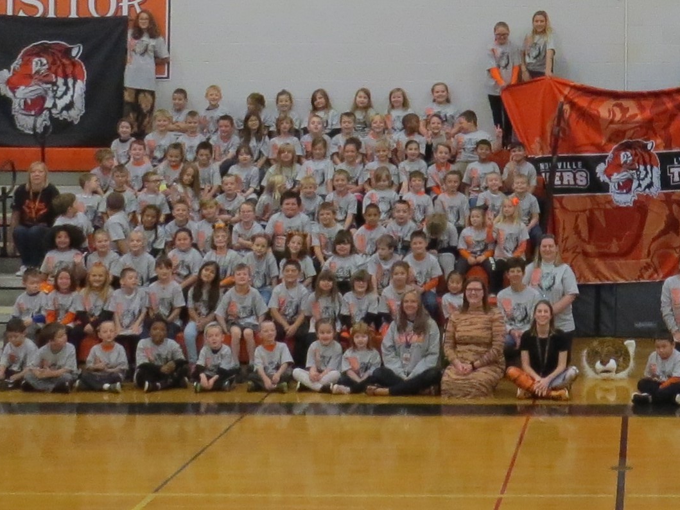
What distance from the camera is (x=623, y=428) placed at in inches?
378

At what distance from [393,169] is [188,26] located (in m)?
3.97

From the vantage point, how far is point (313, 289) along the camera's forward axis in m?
12.8

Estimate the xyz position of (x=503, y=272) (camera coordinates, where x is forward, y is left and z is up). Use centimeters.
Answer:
(1323, -129, -14)

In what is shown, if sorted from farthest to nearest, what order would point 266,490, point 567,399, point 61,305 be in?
point 61,305 > point 567,399 > point 266,490

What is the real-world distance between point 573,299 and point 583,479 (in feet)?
16.1

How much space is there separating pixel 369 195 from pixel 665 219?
8.19 ft

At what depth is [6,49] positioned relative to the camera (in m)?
17.6

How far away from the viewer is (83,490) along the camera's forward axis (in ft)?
25.7

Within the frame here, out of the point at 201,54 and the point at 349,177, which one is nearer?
the point at 349,177

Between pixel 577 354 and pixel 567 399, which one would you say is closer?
pixel 567 399

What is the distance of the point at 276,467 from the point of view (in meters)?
8.39

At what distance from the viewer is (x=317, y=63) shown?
17.7 metres

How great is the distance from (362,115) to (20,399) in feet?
19.0

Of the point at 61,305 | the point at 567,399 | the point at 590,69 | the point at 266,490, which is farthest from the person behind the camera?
the point at 590,69

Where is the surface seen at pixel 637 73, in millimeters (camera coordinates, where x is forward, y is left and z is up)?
(17089, -3056, 1881)

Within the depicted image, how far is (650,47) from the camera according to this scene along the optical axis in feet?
56.0

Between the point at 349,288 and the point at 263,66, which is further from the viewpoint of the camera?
the point at 263,66

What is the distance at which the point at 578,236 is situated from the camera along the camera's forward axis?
14.1 m

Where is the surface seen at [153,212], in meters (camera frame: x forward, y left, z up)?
(13.98, 1.47, 0.34)

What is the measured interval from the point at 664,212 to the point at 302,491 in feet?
23.1

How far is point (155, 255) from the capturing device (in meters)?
14.0

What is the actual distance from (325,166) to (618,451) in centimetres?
696
